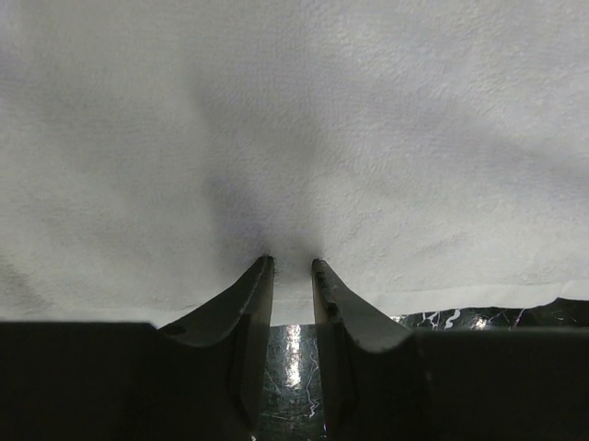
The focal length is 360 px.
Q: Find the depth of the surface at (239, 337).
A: About 7.9 cm
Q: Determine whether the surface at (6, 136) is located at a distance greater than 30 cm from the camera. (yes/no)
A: No
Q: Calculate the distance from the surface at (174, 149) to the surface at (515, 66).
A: About 12.5 cm
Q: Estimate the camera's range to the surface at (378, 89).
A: About 12.3 cm
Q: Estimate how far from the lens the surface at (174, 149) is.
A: About 12.2 cm
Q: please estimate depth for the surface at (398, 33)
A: About 11.6 cm
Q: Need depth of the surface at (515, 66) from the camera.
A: About 12.8 cm
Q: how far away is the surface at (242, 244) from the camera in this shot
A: About 14.7 cm
